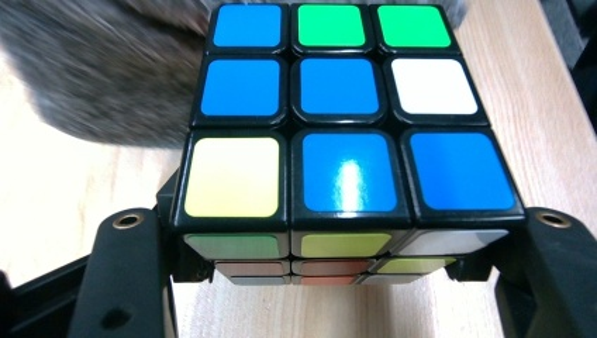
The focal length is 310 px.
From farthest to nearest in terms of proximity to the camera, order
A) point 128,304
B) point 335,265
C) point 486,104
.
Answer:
point 486,104, point 335,265, point 128,304

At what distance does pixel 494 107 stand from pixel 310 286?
132 mm

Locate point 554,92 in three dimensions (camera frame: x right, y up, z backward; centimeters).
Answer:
(13.6, 4.0, -16.0)

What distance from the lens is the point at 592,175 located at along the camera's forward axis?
13.8cm

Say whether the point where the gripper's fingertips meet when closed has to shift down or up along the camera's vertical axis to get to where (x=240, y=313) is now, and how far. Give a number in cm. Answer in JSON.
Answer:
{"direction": "down", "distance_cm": 5.6}

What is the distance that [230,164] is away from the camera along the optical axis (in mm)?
61

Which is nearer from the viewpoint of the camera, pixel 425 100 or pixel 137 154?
pixel 425 100

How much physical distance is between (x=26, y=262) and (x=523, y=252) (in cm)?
20.7

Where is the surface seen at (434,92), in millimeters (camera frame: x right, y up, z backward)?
(31, 17, -68)

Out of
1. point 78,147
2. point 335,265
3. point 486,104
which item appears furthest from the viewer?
point 78,147

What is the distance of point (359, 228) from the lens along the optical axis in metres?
0.056

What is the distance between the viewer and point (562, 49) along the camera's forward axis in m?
0.978

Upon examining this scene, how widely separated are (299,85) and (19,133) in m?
0.218

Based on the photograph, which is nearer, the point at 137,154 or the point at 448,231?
the point at 448,231

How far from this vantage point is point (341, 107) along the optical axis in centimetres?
6.6

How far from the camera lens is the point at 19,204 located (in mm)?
169

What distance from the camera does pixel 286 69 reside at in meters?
0.071

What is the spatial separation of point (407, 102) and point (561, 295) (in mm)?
43

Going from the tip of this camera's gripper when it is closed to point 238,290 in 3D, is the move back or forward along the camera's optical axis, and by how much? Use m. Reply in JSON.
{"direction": "forward", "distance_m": 0.022}

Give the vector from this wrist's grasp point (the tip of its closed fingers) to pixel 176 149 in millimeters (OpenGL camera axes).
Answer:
(-79, 17, -60)

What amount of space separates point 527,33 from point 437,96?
0.547 ft

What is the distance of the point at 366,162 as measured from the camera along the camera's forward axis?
2.36 inches

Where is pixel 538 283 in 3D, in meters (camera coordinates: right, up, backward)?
(0.044, -0.021, -0.055)

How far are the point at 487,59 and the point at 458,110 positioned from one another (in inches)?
5.55

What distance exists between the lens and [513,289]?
0.218 ft

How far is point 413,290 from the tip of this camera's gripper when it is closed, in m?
0.060

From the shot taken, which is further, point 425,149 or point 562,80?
point 562,80
